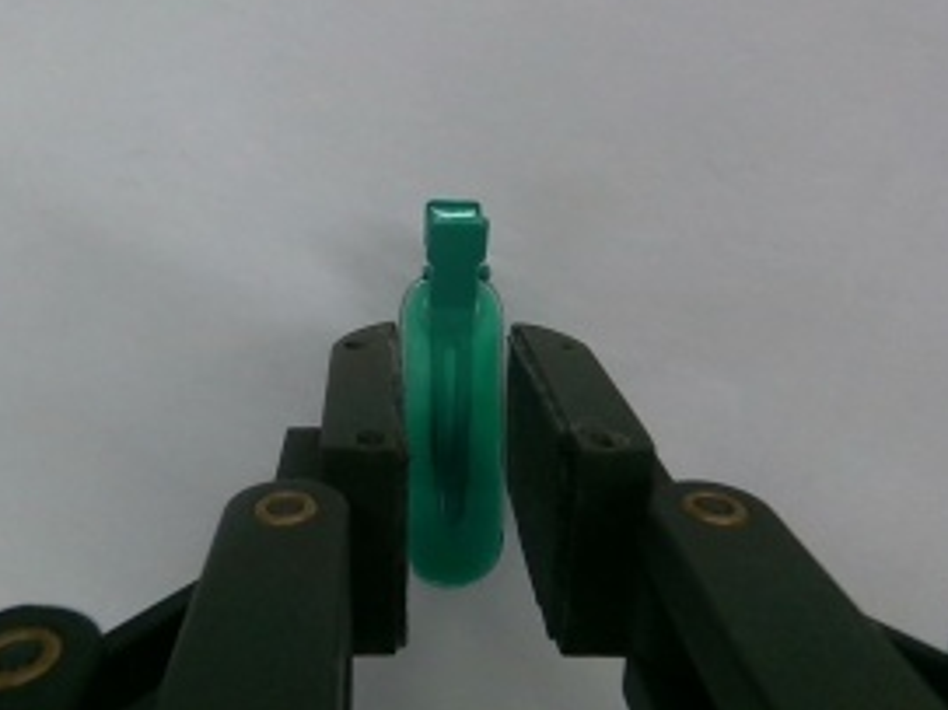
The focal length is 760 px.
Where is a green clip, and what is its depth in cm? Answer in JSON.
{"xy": [456, 438], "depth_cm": 9.6}
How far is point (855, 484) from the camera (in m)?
0.127
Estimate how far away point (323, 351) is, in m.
0.131
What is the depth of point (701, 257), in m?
0.128
